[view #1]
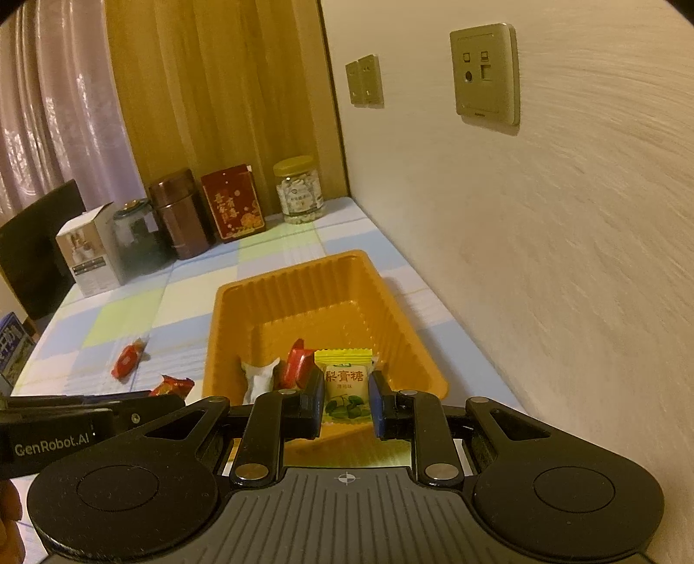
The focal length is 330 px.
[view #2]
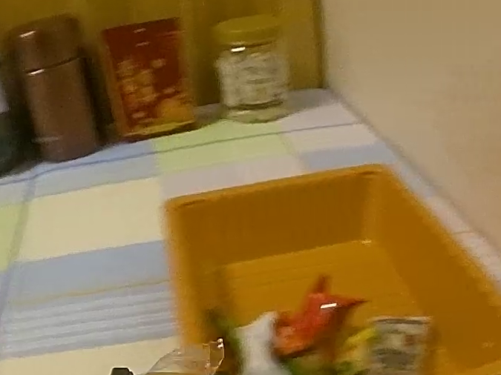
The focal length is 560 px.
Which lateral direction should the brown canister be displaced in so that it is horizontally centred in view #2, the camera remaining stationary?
Right
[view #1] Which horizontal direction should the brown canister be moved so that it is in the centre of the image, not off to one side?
Right
